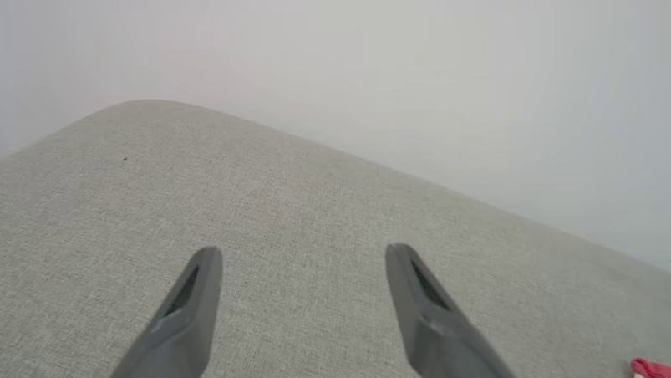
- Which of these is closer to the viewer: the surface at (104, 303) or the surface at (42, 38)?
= surface at (104, 303)
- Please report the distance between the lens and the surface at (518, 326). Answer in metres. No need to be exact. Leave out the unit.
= 0.28
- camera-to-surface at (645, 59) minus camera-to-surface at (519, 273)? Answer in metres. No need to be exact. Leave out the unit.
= 0.23
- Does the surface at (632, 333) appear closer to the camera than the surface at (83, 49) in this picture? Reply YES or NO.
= YES
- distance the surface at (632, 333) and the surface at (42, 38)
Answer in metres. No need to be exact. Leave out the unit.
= 0.78
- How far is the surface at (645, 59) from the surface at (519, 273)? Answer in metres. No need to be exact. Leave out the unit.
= 0.42
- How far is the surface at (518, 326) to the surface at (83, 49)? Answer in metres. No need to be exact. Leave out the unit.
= 0.66
